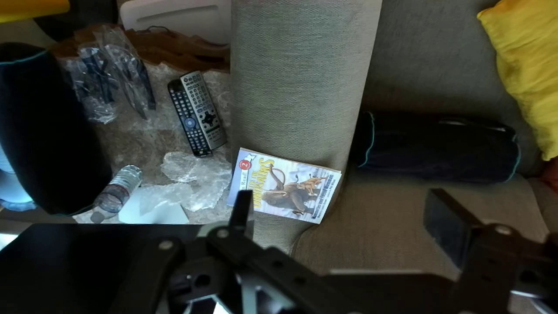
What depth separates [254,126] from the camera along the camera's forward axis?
0.669 metres

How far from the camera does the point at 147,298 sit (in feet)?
0.273

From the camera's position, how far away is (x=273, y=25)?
54.8 cm

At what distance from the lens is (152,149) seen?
872mm

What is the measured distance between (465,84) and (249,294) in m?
0.929

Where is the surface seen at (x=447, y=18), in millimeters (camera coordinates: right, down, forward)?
(397, -336, 762)

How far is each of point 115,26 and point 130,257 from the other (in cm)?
55.4

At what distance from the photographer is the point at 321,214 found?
2.573ft

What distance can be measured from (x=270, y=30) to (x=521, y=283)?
1.722ft

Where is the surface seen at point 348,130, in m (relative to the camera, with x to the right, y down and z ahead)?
(0.155, -0.067, 0.735)

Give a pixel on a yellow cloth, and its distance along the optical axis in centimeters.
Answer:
(523, 65), 74.8 centimeters

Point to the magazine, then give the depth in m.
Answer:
[287,192], 0.747 m

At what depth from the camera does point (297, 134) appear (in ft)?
2.195

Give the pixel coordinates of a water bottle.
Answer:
(120, 188)

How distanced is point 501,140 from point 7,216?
165.9 centimetres

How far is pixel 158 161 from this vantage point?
0.893 m

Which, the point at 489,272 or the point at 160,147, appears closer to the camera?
the point at 489,272

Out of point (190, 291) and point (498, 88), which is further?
point (498, 88)

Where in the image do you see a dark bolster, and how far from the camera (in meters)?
(440, 145), 0.813 meters

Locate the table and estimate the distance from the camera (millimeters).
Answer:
[130,144], 868 millimeters

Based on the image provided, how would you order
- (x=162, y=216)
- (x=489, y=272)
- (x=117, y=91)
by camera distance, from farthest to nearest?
(x=162, y=216) > (x=117, y=91) > (x=489, y=272)

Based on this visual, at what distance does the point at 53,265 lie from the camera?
2.761 feet
